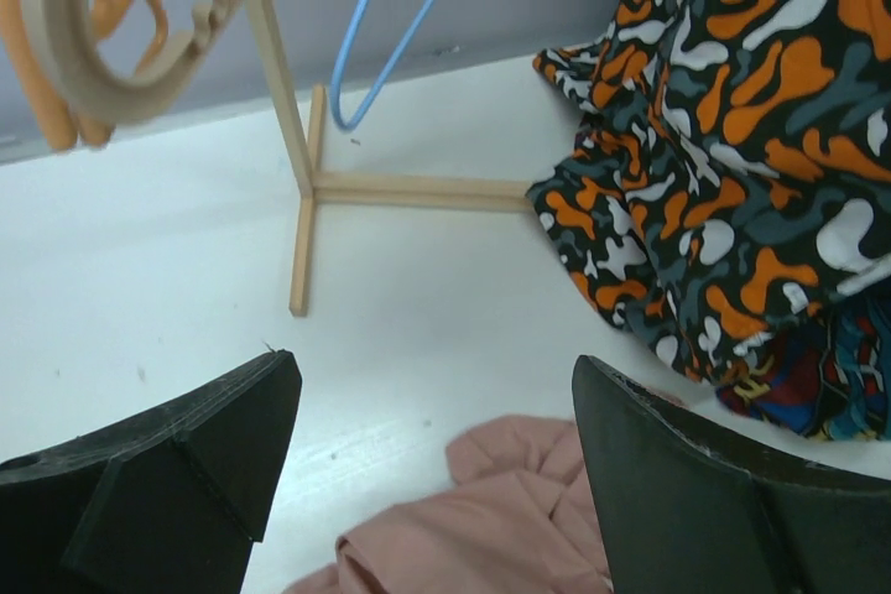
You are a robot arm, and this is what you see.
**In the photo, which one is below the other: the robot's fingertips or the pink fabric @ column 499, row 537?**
The pink fabric @ column 499, row 537

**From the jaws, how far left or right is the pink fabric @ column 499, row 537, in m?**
Right 0.043 m

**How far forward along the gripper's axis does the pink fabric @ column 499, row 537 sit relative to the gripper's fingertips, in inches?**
Approx. 1.7 in

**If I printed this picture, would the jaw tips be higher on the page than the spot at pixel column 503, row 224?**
No

